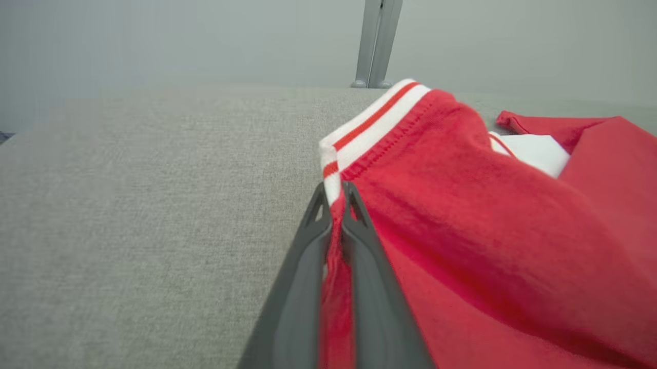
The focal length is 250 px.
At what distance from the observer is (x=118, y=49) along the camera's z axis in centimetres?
51.4

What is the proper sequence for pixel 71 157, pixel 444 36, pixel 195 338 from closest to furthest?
pixel 195 338
pixel 71 157
pixel 444 36

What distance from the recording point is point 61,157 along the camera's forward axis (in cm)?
18.9

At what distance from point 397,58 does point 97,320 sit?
63.1 cm

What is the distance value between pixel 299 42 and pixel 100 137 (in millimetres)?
434

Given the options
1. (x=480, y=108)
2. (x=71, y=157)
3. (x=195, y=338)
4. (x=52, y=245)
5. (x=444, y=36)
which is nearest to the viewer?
(x=195, y=338)

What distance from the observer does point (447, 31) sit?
1.756 ft

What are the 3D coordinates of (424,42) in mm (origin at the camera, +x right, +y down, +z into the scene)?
(213, -297, 549)

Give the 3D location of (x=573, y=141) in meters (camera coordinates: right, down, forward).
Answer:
(0.206, -0.029, 0.202)

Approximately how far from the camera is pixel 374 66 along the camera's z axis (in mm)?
584

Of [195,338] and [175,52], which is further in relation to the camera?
[175,52]

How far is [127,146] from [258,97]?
0.126 m

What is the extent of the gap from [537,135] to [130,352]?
30.7 cm

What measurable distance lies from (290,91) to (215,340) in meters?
0.237

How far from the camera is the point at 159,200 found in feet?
0.528

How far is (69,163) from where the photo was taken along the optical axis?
0.600 ft

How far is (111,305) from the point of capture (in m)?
0.117

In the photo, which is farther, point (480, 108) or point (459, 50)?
point (459, 50)

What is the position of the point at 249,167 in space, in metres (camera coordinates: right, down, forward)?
(-0.058, -0.006, 0.184)

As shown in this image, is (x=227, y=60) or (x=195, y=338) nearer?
(x=195, y=338)

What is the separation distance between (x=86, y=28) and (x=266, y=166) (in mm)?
608

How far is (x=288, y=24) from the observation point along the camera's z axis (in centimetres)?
50.7

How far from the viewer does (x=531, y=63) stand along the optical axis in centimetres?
59.4
